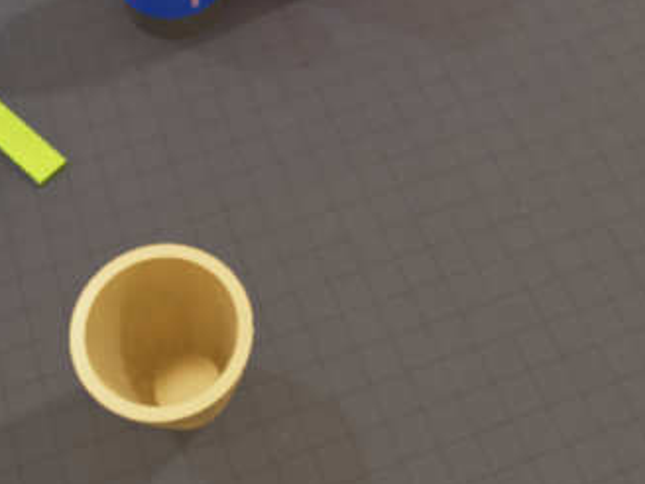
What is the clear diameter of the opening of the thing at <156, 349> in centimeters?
4.5 centimetres
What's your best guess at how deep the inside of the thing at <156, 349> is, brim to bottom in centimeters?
7.2 centimetres
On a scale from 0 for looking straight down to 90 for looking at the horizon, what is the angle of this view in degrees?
23 deg
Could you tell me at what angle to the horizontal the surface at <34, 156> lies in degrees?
1 deg
